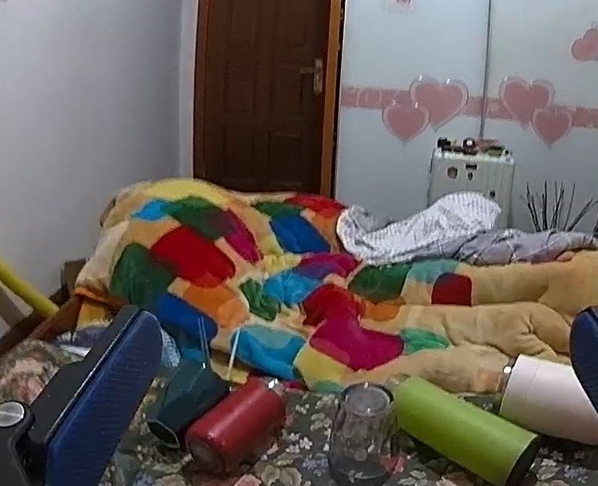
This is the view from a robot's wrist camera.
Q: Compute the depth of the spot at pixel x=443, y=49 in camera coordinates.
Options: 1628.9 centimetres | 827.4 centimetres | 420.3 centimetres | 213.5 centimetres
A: 213.5 centimetres
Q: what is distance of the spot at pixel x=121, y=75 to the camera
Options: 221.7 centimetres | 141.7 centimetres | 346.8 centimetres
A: 221.7 centimetres
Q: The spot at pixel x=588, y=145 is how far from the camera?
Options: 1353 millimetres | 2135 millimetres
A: 2135 millimetres
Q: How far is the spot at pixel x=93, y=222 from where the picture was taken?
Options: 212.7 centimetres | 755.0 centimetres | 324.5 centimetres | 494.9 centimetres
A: 212.7 centimetres
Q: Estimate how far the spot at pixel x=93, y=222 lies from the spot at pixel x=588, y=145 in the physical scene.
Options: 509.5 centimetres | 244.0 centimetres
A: 244.0 centimetres
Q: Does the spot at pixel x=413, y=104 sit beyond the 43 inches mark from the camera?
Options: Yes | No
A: Yes
